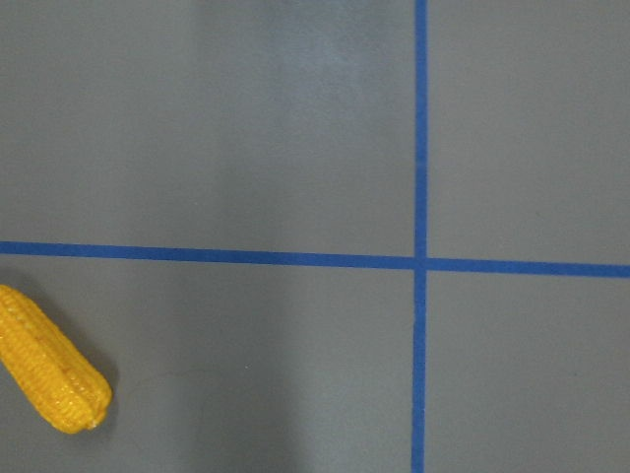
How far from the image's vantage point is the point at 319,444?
0.353m

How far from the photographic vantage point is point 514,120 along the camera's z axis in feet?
1.204

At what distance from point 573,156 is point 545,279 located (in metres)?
0.102

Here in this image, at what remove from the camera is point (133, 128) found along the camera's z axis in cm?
36.8

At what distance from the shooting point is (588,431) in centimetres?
35.3

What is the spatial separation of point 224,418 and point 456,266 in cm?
21.8

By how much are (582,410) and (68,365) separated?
38.9 cm

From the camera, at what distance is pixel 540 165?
0.365m

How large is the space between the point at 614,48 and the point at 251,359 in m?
0.387

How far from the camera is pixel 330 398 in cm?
35.5

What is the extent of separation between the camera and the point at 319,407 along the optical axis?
354 millimetres

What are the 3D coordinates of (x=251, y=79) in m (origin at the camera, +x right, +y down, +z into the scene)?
(-0.052, -0.127, 0.370)

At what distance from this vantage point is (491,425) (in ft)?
1.161

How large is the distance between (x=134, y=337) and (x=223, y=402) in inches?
3.43

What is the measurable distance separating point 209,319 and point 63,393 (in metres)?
0.110

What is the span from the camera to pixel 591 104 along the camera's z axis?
367 mm

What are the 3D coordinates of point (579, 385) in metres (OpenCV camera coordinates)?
(0.207, 0.118, 0.355)

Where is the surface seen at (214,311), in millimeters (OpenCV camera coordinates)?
(-80, 61, 359)
